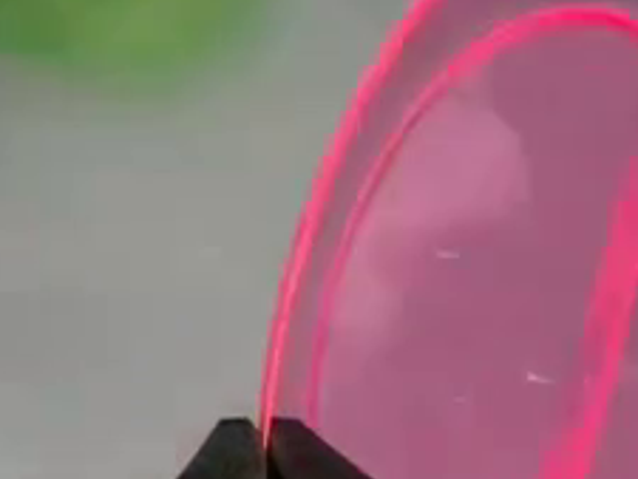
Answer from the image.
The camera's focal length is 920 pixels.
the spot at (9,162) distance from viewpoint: 29.9 cm.
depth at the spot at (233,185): 32.5 cm.
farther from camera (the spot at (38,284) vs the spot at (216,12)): The spot at (216,12).
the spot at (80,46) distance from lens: 33.5 cm.
